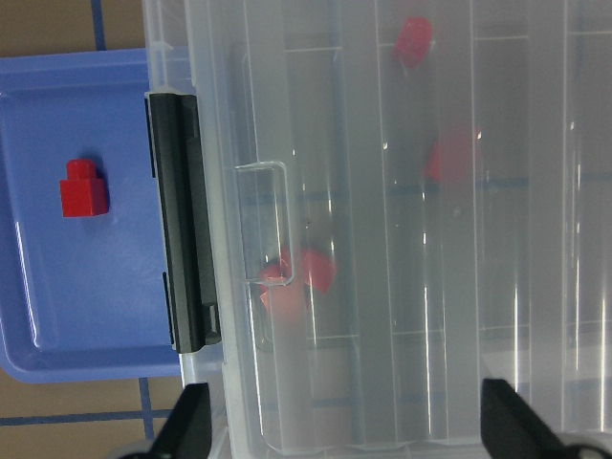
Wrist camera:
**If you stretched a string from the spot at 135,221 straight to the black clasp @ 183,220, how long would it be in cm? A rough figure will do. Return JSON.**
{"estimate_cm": 19}

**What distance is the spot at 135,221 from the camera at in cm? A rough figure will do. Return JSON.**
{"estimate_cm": 45}

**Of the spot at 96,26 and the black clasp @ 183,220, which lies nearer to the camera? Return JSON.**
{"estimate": "black clasp @ 183,220"}

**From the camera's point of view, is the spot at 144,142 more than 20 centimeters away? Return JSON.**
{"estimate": true}

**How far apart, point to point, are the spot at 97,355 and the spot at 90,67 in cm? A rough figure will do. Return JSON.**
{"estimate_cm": 29}

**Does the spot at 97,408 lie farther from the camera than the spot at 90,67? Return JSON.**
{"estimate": true}

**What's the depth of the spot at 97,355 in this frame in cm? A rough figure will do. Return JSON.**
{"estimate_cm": 47}

